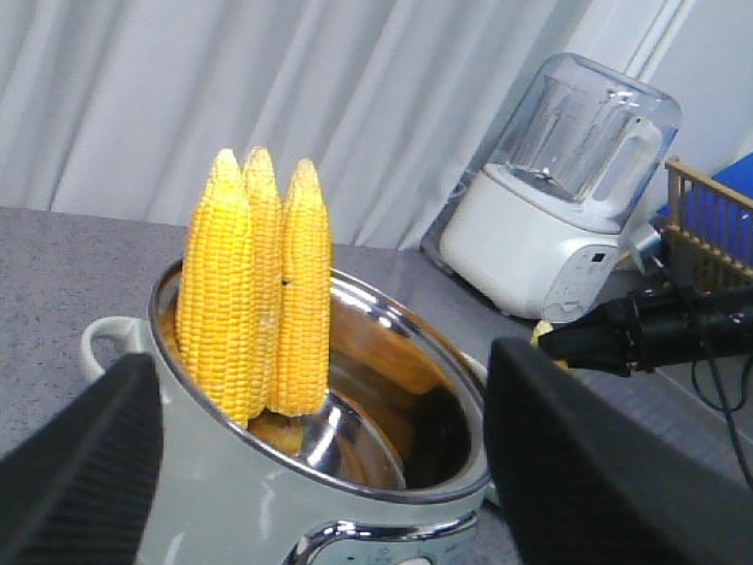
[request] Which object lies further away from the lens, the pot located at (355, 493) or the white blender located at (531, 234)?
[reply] The white blender.
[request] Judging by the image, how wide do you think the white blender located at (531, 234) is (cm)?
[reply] It's about 21.5 centimeters across.
